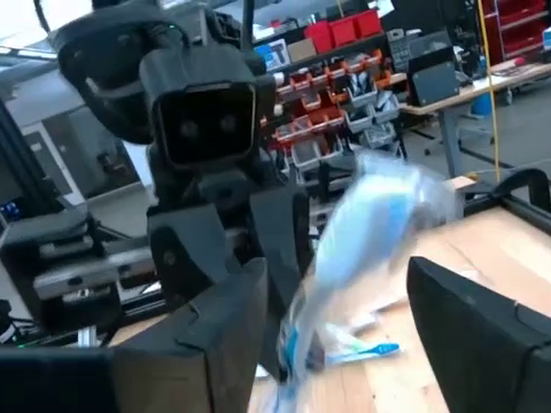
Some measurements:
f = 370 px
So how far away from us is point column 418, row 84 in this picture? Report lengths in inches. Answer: approximately 78.6in
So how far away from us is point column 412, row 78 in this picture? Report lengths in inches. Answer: approximately 78.8in
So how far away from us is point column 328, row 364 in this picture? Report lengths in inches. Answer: approximately 16.7in
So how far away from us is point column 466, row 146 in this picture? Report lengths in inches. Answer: approximately 133.1in
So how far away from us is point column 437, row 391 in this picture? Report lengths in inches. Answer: approximately 13.4in
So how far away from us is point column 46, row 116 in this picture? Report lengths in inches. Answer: approximately 183.1in
